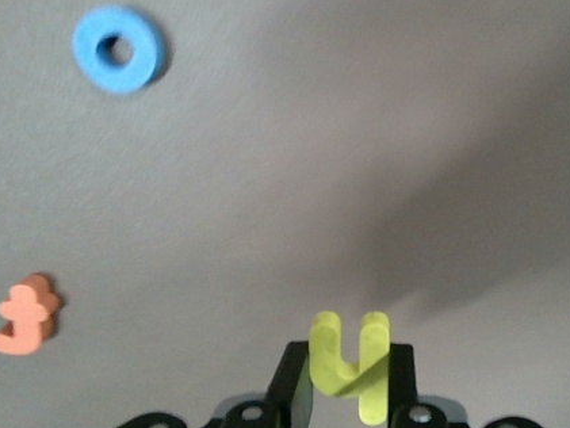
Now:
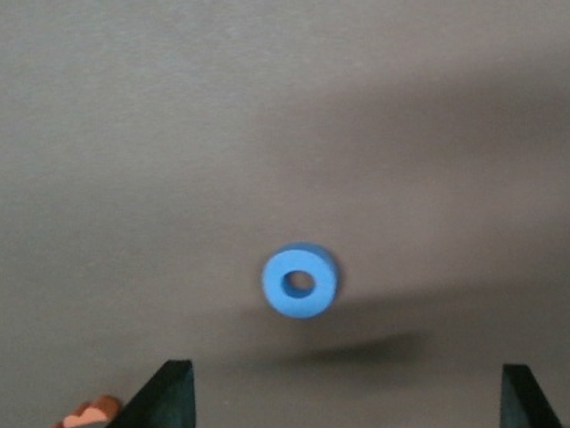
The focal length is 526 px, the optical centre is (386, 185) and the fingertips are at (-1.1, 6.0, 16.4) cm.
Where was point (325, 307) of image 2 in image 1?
[144, 83]
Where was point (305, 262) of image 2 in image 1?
[124, 24]
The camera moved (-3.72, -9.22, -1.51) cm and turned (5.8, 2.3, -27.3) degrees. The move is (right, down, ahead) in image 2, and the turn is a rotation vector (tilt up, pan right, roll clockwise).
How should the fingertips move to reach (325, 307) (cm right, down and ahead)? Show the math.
Match in image 1: (144, 83)
Lens distortion: small
Corrected for the turn = (144, 83) rotated by (-5.8, -2.3, 27.3) degrees = (186, 31)
Shift in y = 31 - 307 = -276 px
Pixels from centre = 31 - 185 = -154 px
Depth = (focal length * move down - pixels from centre * move ahead) / shift = (526 * (-9.22) - (-154) * (-1.51)) / (-276) = (-4849.72 - 232.54) / (-276) = -5082.26 / (-276) = 18.4 cm
Right of the camera = (x - centre x) * depth / focal length = (325 - 386) * 18.4 / 526 = -2.1 cm
Down from the camera = (y - centre y) * depth / focal length = (307 - 185) * 18.4 / 526 = 4.3 cm
From the fingertips = (right, down, depth) - fingertips = (-2.1, 4.3, 18.4) - (-1.1, 6.0, 16.4) = (-1.0, -1.7, 2.0) cm
Between the fingers? no
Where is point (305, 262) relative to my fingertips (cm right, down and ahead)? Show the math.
Match in image 1: (124, 24)
Lens distortion: small
Corrected for the turn = (124, 24) rotated by (-5.8, -2.3, 27.3) degrees = (198, -27)
Shift in y = -27 - 262 = -289 px
Pixels from centre = -27 - 185 = -212 px
Depth = (focal length * move down - pixels from centre * move ahead) / shift = (526 * (-9.22) - (-212) * (-1.51)) / (-289) = (-4849.72 - 320.12) / (-289) = -5169.84 / (-289) = 17.9 cm
Right of the camera = (x - centre x) * depth / focal length = (305 - 386) * 17.9 / 526 = -2.8 cm
Down from the camera = (y - centre y) * depth / focal length = (262 - 185) * 17.9 / 526 = 2.6 cm
From the fingertips = (right, down, depth) - fingertips = (-2.8, 2.6, 17.9) - (-1.1, 6.0, 16.4) = (-1.7, -3.4, 1.5) cm
Between the fingers? no
